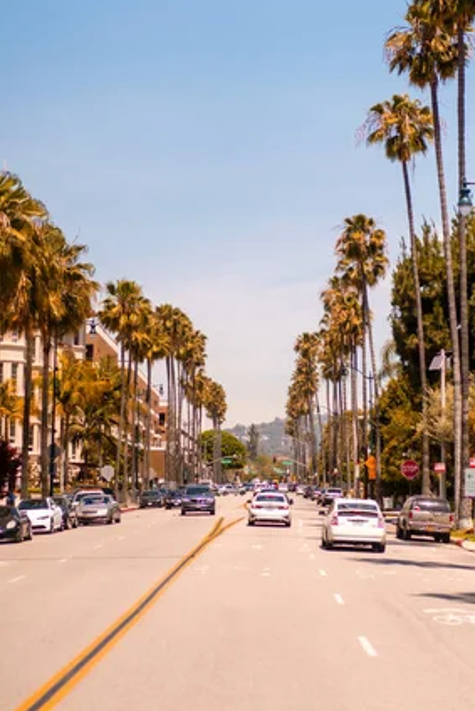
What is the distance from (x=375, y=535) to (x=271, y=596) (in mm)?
14853

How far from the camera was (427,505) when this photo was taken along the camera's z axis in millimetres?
45333

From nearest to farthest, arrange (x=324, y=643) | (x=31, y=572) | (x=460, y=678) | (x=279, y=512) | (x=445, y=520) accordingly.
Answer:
(x=460, y=678), (x=324, y=643), (x=31, y=572), (x=445, y=520), (x=279, y=512)

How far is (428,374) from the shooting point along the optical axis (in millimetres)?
74774

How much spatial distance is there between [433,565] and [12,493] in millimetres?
33538

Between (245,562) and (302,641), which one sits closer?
(302,641)

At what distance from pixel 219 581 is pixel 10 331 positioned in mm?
32558

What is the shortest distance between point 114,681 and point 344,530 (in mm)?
25348

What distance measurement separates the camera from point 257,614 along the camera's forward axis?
19.0 meters

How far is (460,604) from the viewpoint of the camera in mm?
21044

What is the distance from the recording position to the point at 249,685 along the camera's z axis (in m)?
12.1

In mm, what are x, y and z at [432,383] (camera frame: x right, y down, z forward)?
(11524, 1639, 75338)

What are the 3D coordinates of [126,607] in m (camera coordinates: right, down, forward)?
(-1.69, 3.85, 19.41)

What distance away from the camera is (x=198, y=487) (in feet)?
248

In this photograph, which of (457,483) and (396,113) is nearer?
(457,483)

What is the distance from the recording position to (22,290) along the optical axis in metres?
49.9

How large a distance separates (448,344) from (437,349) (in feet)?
2.80

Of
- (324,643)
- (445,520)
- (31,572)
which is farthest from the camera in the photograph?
(445,520)

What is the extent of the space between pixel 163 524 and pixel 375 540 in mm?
23899

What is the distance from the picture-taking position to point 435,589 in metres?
24.1

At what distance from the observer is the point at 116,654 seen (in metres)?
14.1

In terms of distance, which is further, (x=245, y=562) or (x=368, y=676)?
(x=245, y=562)

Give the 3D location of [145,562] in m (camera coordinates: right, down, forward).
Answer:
(-2.23, 5.01, 30.75)
